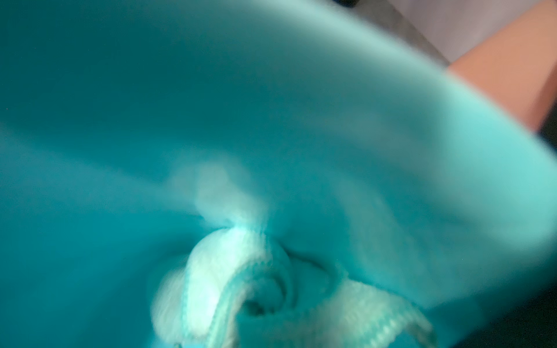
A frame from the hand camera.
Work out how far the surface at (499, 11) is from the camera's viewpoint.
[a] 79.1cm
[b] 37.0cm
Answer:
b
